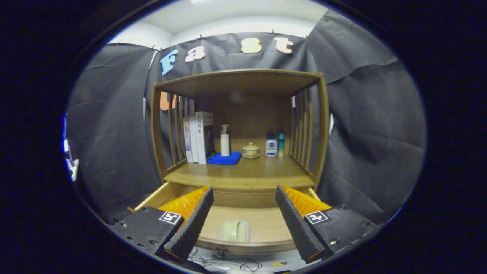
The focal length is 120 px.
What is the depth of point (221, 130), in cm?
67.9
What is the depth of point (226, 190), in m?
0.337
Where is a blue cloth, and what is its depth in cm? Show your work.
Location: (217, 159)
Endpoints: (207, 160), (240, 157)
Span in the image = √((240 - 207)² + (160 - 157)²) = 33 px
Actual span ≈ 16.2 cm
Distance = focal length × actual span / span in the image = 120 × 16.2 / 33 = 58.9 cm
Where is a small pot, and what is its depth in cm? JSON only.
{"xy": [251, 149], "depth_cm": 60.7}
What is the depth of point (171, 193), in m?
0.346
